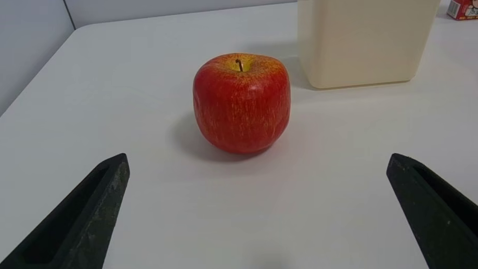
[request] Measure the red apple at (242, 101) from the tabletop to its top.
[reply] 6.9 centimeters
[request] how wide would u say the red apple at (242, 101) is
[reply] 7.1 centimeters
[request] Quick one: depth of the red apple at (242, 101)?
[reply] 22.8 centimeters
